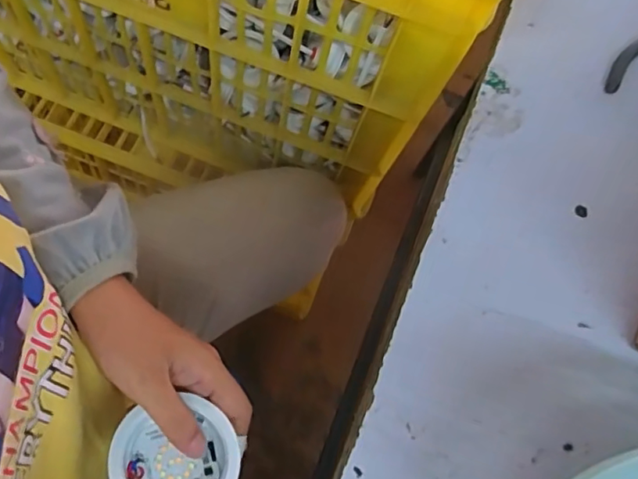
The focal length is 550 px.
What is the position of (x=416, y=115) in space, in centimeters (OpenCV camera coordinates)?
(8.8, -11.5, 52.6)

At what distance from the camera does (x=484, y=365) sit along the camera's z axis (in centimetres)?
35.3

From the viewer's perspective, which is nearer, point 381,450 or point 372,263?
point 381,450

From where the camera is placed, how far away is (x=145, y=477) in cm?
30.8

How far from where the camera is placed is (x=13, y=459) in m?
0.240

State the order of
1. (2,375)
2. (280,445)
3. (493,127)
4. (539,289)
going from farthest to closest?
1. (280,445)
2. (493,127)
3. (539,289)
4. (2,375)

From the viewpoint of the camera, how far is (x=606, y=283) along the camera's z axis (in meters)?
0.389

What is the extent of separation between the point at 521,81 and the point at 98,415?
0.384 metres

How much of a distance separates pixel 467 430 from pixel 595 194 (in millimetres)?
190

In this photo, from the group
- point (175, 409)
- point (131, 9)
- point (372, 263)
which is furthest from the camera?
point (372, 263)

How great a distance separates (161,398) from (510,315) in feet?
0.735

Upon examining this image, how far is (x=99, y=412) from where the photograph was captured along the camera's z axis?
33.2 cm

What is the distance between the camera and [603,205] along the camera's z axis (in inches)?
16.03

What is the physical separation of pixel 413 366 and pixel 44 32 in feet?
1.958

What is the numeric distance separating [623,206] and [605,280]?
0.057 meters

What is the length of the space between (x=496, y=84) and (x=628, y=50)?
10.3 cm

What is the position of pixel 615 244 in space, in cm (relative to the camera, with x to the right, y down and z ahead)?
(19.7, 0.4, 40.1)

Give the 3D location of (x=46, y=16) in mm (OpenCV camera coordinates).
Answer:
(-322, -265, 608)

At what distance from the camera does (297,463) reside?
3.321ft

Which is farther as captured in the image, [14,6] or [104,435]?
[14,6]

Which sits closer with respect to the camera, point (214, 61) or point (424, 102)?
point (424, 102)

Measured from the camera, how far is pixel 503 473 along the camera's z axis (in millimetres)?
332

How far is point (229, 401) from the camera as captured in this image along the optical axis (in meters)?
0.322
